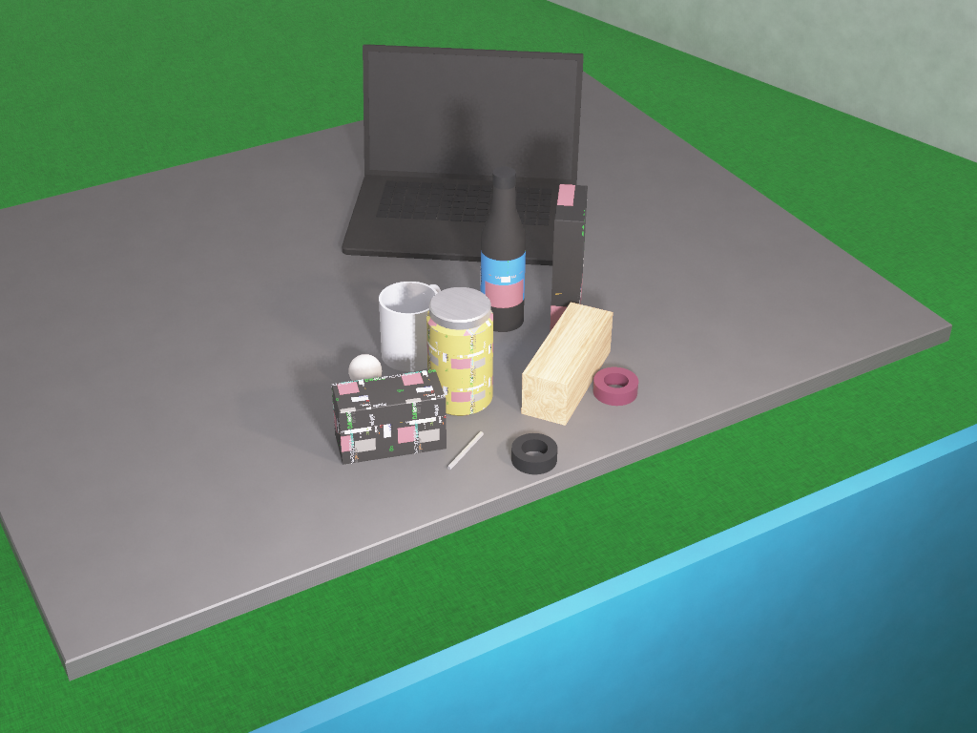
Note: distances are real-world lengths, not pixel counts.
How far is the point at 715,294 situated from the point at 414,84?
579mm

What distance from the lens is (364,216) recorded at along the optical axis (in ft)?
7.11

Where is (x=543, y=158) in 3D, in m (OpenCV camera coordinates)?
(0.086, -0.327, 2.236)

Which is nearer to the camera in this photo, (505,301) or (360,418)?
(360,418)

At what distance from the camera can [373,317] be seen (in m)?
1.97

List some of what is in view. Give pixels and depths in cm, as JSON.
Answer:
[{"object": "mug", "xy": [405, 324], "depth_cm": 182.6}]

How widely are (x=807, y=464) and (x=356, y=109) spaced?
208.1 cm

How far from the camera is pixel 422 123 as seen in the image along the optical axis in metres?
2.23

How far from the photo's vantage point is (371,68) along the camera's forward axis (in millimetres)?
2196

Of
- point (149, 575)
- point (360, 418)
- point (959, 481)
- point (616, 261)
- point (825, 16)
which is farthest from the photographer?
point (825, 16)

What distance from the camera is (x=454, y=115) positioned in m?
2.22

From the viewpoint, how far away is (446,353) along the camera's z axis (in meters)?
1.74

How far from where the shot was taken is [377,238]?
83.32 inches

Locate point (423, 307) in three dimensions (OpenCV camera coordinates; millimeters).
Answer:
(-87, -78, 1895)

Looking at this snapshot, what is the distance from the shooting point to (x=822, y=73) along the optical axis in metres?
4.57

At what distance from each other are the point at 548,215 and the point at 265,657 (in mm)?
1081

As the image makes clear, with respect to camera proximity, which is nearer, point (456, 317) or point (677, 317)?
point (456, 317)

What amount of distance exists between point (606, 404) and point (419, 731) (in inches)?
27.41
